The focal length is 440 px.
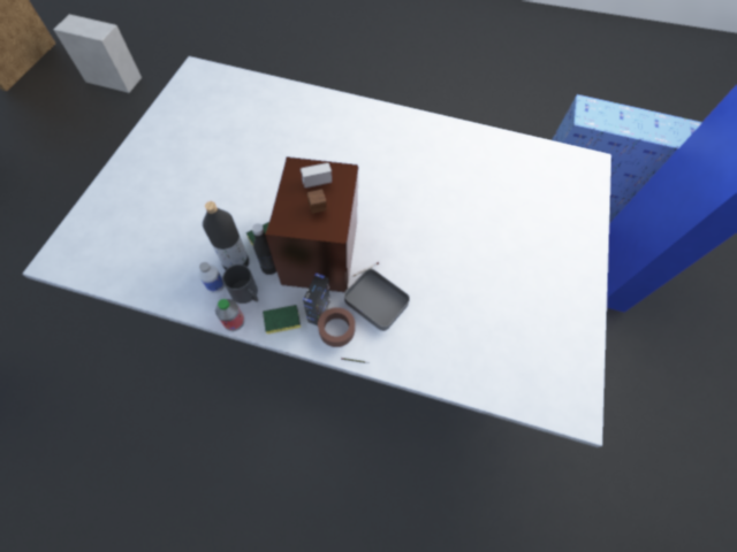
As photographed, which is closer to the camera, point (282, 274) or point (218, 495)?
point (282, 274)

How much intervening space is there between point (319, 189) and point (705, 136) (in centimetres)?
159.0

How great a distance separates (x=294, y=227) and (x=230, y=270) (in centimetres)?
30.6

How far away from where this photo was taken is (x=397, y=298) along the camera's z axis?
1414 mm

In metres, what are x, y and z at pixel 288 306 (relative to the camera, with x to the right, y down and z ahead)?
(-0.249, 0.095, 1.358)

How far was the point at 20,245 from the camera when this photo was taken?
2.31m

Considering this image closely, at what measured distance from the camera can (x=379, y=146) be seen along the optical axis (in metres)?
1.73

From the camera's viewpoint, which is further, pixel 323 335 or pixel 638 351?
pixel 638 351

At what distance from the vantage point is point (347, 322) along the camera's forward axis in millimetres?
1360

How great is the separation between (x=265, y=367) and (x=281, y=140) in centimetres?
103.3

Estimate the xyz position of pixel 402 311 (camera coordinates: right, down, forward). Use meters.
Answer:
(0.107, 0.110, 1.373)

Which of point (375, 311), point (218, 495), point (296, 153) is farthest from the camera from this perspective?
point (218, 495)

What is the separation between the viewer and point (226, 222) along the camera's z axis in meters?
1.23

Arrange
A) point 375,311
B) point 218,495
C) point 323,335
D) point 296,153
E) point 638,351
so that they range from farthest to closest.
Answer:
point 638,351 → point 218,495 → point 296,153 → point 375,311 → point 323,335

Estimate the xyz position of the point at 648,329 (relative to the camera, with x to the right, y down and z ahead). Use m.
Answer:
(1.433, 0.274, 2.236)

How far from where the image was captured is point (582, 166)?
1.72 m

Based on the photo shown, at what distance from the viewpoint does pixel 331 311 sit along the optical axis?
1.33 metres

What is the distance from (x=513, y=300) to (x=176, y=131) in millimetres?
1418

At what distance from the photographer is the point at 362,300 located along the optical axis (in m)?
1.41

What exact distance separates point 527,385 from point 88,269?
1.43 m

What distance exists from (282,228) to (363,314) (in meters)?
0.38

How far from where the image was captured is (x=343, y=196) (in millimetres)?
1229

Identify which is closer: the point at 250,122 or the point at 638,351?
the point at 250,122
